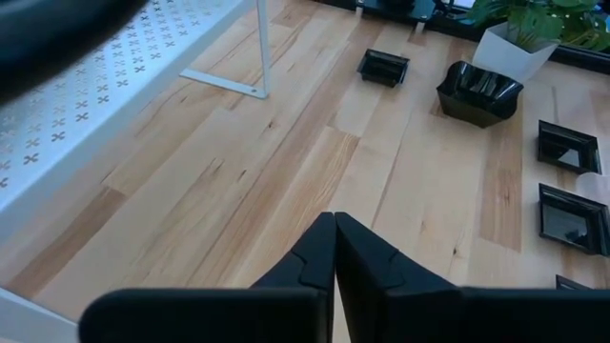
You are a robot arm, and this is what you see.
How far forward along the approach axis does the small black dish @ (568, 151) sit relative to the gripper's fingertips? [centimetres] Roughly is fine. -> Around 24 centimetres to go.
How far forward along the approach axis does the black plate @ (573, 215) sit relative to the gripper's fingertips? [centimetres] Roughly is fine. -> Around 17 centimetres to go.
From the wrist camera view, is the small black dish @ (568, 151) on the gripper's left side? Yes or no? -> no
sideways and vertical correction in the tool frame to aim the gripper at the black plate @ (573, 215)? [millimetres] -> It's 252 millimetres right and 86 millimetres down.
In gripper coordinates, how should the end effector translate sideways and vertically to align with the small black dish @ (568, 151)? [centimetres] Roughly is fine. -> It's 29 centimetres right and 4 centimetres down.
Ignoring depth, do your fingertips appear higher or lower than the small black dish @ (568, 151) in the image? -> In the image, the fingertips appear lower than the small black dish @ (568, 151).
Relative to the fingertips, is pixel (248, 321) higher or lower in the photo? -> Pixel (248, 321) is lower in the photo.
